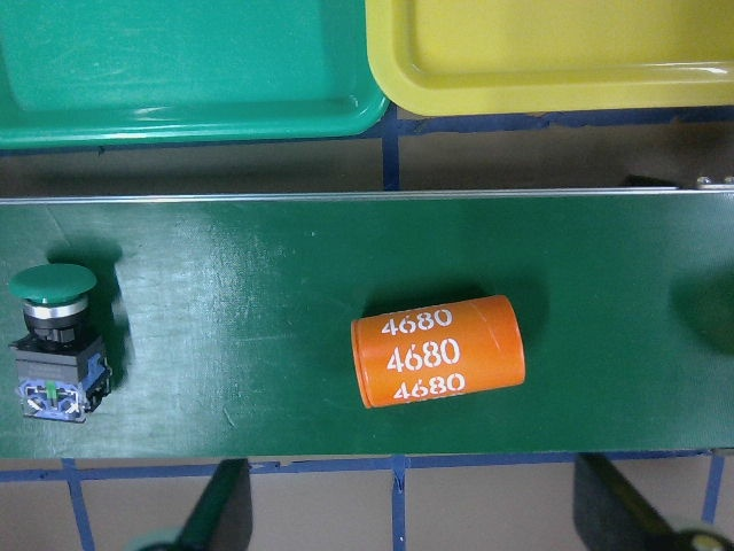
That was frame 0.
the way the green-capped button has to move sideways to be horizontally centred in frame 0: right.
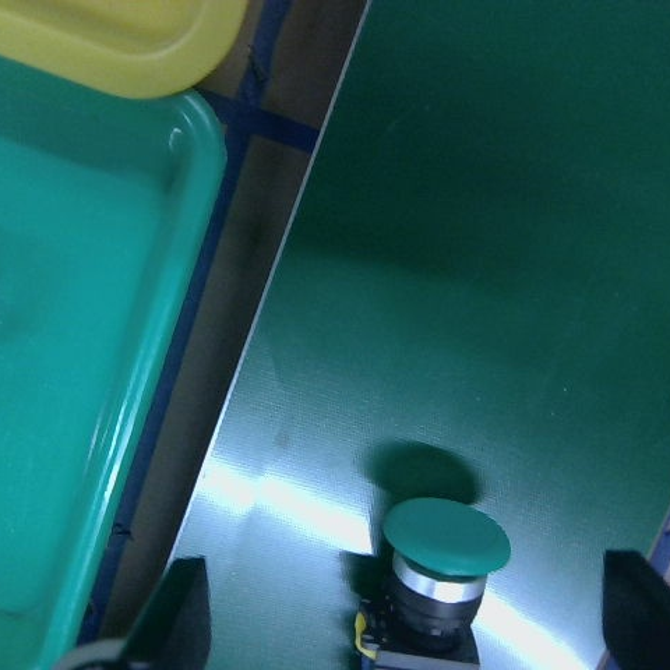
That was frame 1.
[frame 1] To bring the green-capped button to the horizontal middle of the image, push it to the left.
